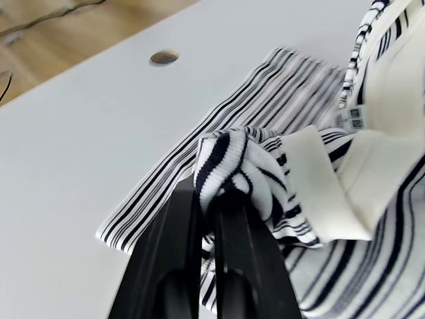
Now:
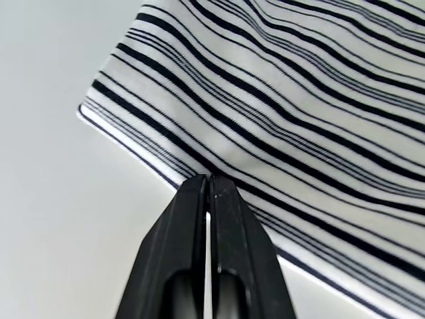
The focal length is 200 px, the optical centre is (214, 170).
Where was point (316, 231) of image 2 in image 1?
out of view
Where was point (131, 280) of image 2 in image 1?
on the gripper
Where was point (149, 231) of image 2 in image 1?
on the gripper
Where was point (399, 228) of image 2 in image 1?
out of view
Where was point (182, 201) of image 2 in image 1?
on the gripper
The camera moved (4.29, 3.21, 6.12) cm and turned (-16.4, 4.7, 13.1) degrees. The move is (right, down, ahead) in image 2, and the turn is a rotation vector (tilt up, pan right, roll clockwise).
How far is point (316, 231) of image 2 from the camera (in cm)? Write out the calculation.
Same point in image 1: out of view, so can't triangulate
Depth by eye ≈ 8.9 cm
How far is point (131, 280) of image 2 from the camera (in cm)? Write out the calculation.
Same point in image 1: it moves with the camera, so can't triangulate
Depth by eye ≈ 5.3 cm
